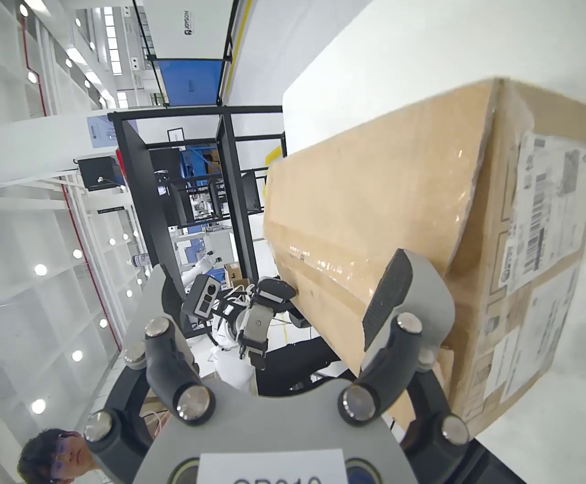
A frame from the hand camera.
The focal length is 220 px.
Prompt: Identify the one closer to the camera: the surface at column 264, row 372 or the surface at column 92, row 446.
Response: The surface at column 92, row 446.

Prompt: Identify the one closer to the camera: the surface at column 316, row 214 or the surface at column 384, row 204.
Response: The surface at column 384, row 204.

Prompt: Identify the one closer to the camera: the surface at column 435, row 288 or the surface at column 390, row 31.
Response: The surface at column 435, row 288.

Prompt: is the surface at column 513, row 107 further away than 5.2 centimeters from cam
Response: Yes.

Prompt: Can you measure the surface at column 316, row 214 to the surface at column 384, row 204 (cm)?
Response: Approx. 7.7 centimeters.

Prompt: Q: distance between the surface at column 264, row 372 and the surface at column 435, row 288 (cm)?
Response: Approx. 92.9 centimeters.

